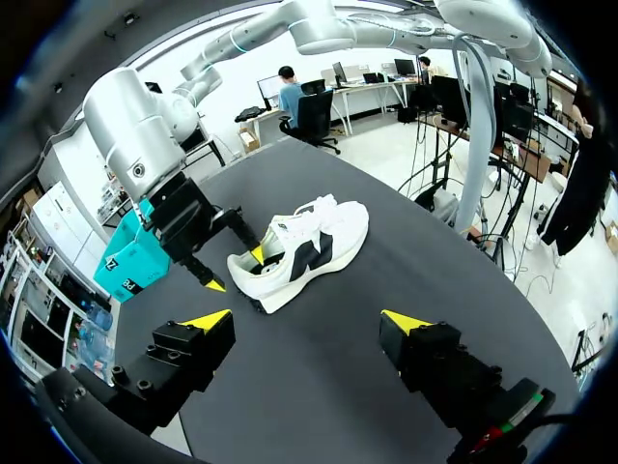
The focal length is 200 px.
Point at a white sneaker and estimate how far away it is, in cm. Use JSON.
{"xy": [310, 244], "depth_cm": 33.6}
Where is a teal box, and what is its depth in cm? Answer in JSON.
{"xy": [133, 261], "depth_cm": 43.9}
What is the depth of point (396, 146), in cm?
231.2
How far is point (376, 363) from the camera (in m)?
0.242
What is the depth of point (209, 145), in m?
2.534
